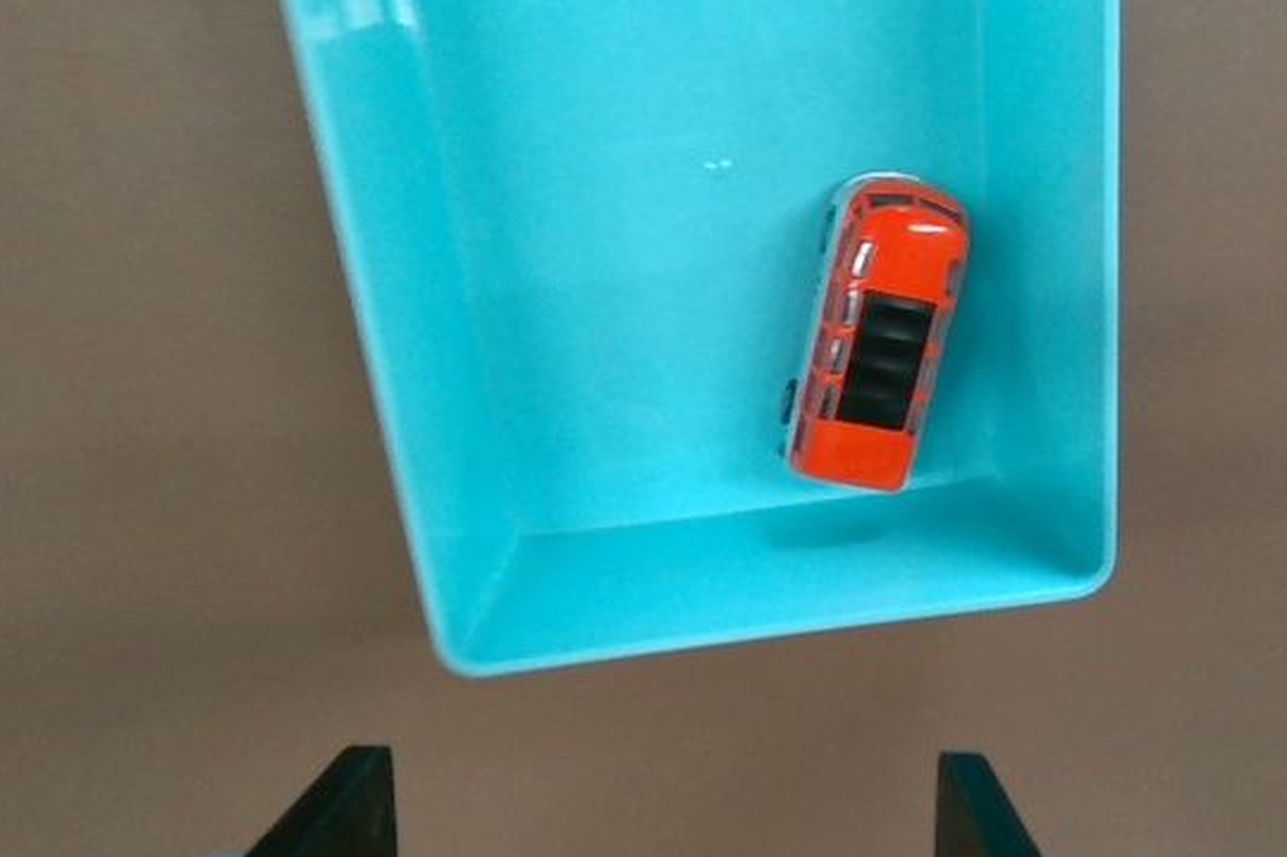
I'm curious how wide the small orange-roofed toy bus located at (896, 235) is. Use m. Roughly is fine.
0.05 m
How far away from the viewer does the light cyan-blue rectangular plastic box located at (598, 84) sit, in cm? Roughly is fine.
36 cm
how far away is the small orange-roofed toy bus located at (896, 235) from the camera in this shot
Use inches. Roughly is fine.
13 in
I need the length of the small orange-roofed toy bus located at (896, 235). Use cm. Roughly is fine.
12 cm
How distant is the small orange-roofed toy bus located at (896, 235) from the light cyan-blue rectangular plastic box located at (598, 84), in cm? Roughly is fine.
13 cm
